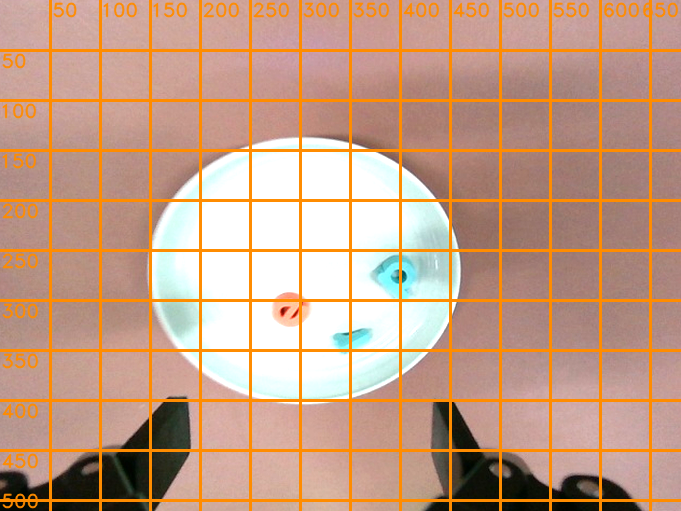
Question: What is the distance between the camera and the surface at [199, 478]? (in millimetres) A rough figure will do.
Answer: 387

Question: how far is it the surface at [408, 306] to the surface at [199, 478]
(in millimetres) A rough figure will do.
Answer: 263

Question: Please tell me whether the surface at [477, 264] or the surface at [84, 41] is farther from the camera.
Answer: surface at [477, 264]

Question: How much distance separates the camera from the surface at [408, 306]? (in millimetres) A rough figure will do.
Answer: 303

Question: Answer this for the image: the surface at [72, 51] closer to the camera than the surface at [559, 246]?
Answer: yes

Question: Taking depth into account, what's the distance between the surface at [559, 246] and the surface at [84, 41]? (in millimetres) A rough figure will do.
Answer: 322

